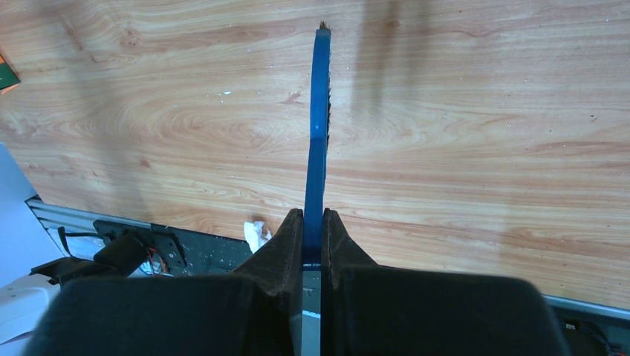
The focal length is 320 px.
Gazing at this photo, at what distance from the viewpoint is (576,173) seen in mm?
246

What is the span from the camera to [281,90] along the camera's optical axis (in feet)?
1.001

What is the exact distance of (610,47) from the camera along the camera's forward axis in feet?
0.661

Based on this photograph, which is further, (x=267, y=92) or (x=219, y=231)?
(x=219, y=231)

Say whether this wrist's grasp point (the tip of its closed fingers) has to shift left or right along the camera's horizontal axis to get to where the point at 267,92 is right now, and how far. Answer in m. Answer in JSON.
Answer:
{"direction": "left", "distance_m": 0.038}

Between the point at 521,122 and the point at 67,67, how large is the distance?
1.661 feet

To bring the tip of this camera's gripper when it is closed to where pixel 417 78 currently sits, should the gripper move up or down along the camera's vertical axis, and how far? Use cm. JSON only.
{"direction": "up", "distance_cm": 9.7}

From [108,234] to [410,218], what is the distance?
53.7 centimetres

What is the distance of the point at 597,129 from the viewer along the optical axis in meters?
0.226

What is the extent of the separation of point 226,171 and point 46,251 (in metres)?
0.602

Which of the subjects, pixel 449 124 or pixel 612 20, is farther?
pixel 449 124

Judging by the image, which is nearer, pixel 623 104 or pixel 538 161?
pixel 623 104

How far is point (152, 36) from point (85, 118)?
19.9 cm

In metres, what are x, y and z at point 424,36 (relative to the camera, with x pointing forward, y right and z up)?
(0.237, 0.084, 0.105)

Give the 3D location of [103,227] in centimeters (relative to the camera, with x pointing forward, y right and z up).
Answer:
(56.9, -37.5, -9.2)

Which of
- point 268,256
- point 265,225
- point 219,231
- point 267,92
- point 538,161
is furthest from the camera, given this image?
point 219,231

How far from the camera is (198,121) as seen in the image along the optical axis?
1.196 ft

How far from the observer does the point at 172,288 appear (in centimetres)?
3.3

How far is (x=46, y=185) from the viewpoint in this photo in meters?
0.592

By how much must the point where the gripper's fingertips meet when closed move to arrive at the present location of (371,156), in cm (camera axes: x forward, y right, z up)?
(15.7, 6.4, 3.7)

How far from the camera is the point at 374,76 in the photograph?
0.871 feet

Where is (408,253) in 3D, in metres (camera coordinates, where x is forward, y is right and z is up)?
(0.351, 0.107, -0.085)

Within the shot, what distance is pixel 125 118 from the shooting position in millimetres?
410

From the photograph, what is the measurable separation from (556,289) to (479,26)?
0.262 m

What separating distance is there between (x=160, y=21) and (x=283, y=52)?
0.444 ft

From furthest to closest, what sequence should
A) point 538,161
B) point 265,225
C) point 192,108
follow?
point 265,225 > point 192,108 > point 538,161

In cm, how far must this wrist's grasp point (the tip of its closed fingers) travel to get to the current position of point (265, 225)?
27.7
